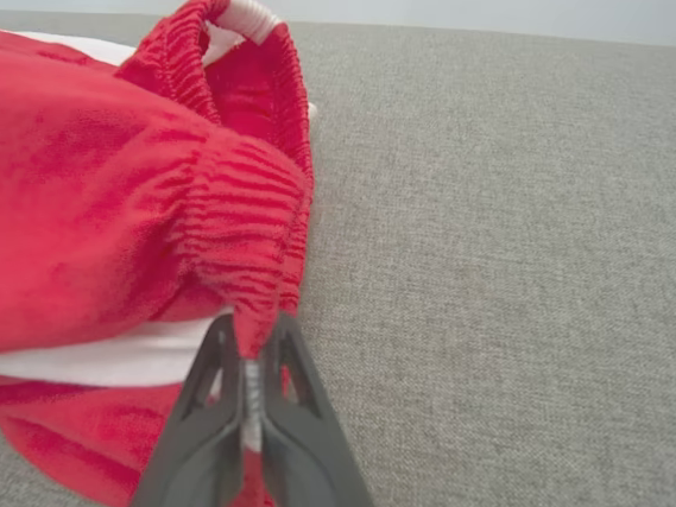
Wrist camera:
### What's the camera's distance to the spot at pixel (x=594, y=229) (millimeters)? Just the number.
207

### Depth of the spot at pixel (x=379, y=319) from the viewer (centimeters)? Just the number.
17

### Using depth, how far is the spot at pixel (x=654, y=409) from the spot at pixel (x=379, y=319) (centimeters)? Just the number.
7

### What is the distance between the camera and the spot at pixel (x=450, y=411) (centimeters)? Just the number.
15

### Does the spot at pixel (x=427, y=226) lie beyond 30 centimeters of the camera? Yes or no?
No.

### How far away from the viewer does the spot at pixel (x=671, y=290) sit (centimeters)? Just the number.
19

